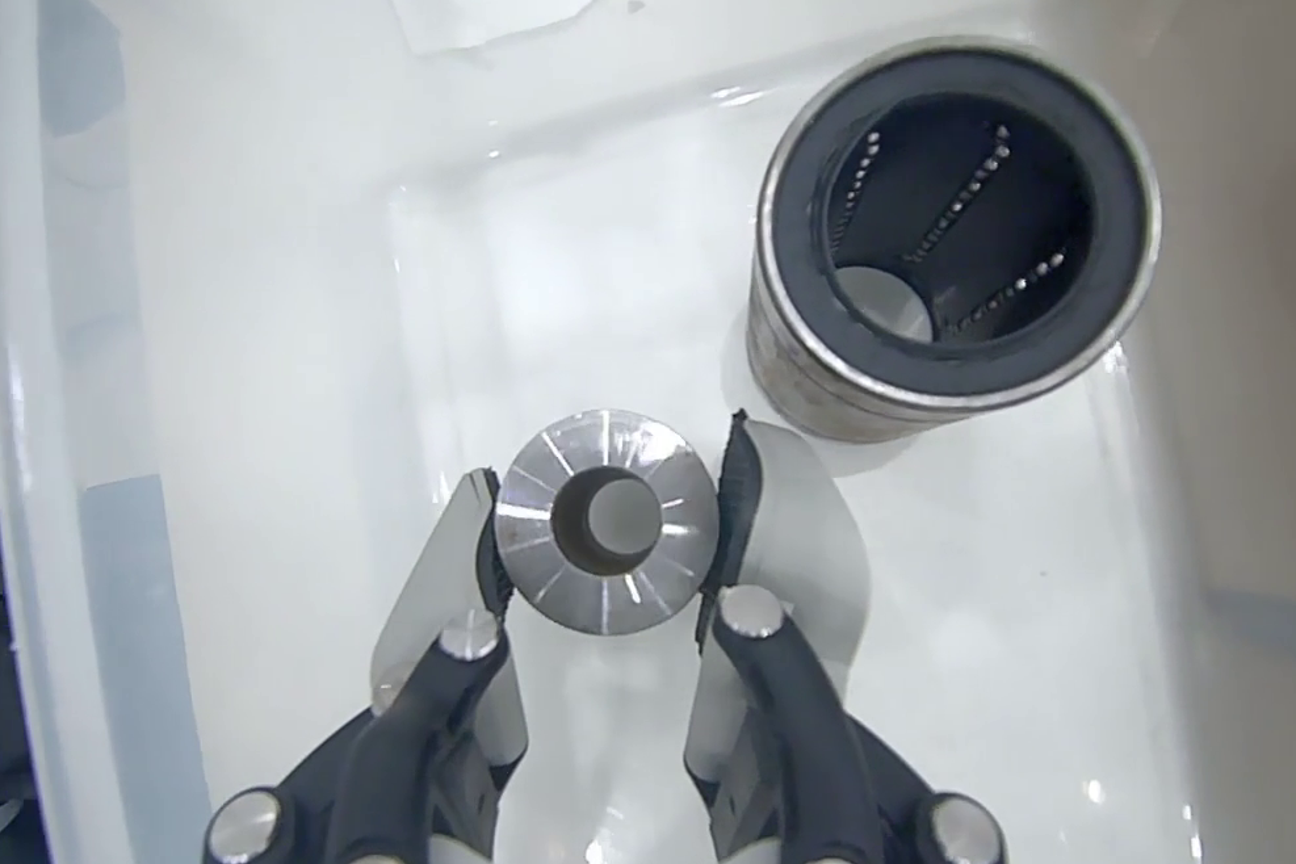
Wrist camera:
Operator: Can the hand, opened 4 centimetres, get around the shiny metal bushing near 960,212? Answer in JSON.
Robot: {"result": false}
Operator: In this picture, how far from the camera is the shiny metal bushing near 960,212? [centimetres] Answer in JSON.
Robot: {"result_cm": 10.4}
